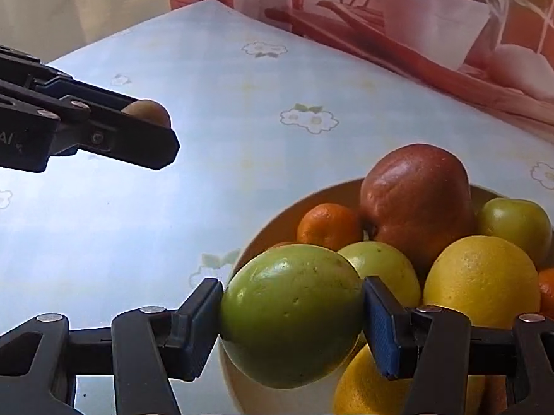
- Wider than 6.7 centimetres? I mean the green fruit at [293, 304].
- No
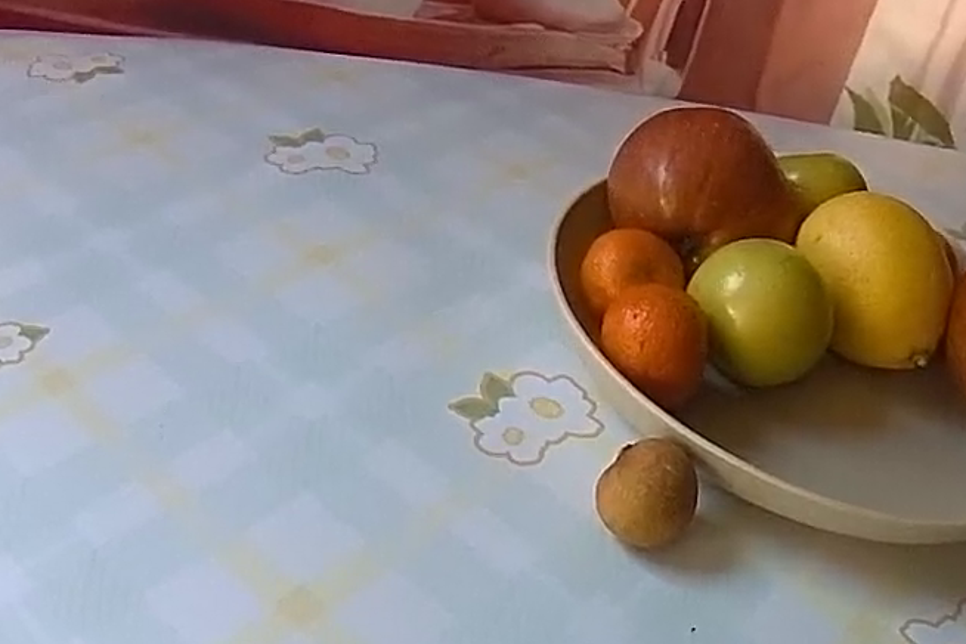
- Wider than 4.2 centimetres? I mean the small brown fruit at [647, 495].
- No
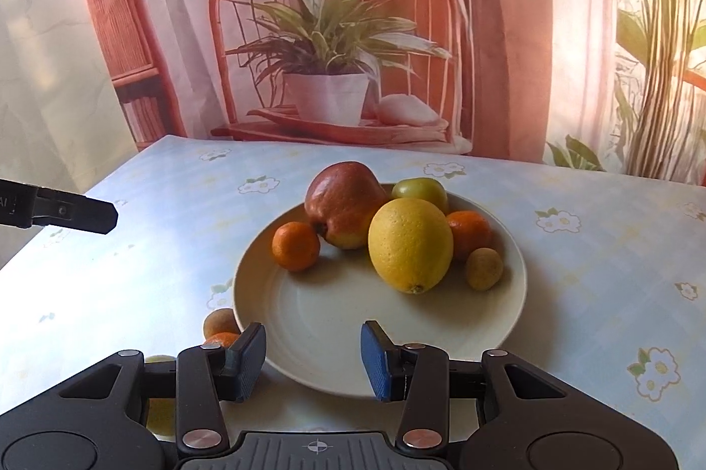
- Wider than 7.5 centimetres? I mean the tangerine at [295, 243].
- No
